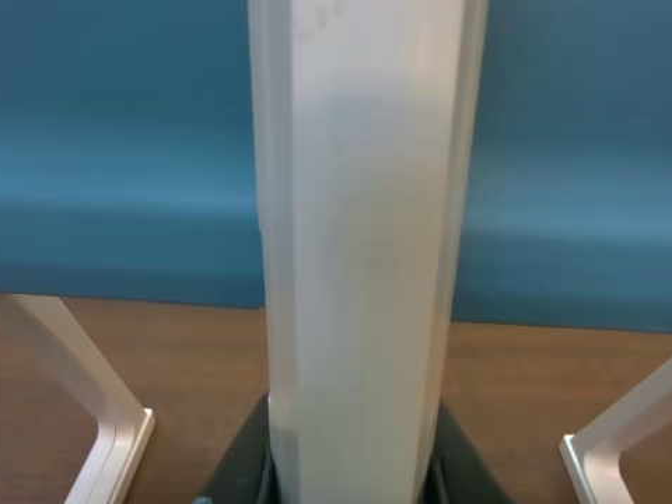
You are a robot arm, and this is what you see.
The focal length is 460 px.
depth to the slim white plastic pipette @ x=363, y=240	5.2 centimeters
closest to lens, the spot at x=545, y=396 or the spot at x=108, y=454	The spot at x=108, y=454
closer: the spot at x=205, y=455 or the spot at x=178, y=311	The spot at x=205, y=455
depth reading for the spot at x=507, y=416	31.1 centimeters
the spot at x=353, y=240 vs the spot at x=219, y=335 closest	The spot at x=353, y=240
